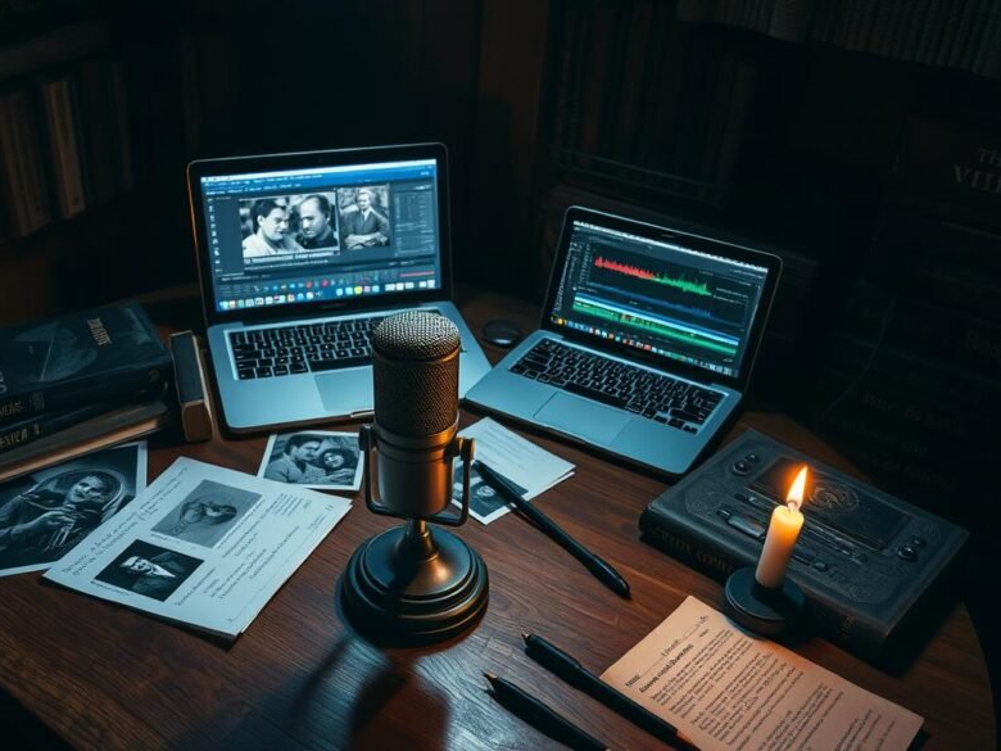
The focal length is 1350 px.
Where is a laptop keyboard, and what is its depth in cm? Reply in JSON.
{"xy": [619, 384], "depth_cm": 130.2}
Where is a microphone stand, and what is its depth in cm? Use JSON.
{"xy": [415, 568], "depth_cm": 105.7}
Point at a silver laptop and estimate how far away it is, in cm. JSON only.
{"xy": [638, 340], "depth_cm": 132.3}
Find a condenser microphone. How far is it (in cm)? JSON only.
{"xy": [415, 492], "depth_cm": 101.5}
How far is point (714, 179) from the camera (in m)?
1.377
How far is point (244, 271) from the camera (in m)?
1.364
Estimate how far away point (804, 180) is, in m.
1.388
